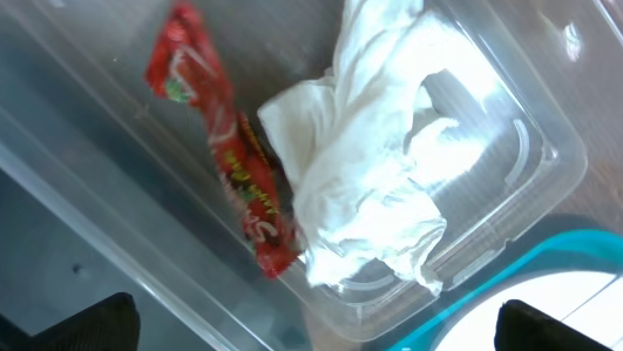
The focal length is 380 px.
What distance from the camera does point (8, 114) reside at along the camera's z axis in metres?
0.224

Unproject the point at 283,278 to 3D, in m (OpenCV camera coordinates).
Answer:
(-0.018, 0.066, 0.244)

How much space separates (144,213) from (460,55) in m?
0.210

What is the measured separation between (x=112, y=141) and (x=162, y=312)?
116mm

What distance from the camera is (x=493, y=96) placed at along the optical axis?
0.221m

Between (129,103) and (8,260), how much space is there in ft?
0.445

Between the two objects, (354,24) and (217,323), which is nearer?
(354,24)

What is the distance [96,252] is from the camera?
245 mm

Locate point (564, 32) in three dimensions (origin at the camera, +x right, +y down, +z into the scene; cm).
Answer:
(14.5, -8.2, 21.4)

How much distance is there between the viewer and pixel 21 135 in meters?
0.226

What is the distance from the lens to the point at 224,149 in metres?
0.186

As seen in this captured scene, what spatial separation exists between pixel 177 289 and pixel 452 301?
18.0cm

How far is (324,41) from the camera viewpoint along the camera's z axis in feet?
0.693

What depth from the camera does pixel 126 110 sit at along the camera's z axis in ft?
0.714

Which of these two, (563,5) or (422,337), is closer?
(563,5)

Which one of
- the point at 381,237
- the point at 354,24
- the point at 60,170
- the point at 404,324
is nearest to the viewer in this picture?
the point at 354,24

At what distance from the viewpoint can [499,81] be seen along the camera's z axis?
219mm

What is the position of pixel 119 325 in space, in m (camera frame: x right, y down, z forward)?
(-0.044, 0.034, 0.087)

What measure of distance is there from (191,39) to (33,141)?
0.120 metres

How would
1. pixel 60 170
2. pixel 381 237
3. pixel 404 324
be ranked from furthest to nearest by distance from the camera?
pixel 404 324
pixel 60 170
pixel 381 237

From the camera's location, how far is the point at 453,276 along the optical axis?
0.245 meters

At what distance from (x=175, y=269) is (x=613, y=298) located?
0.932 feet
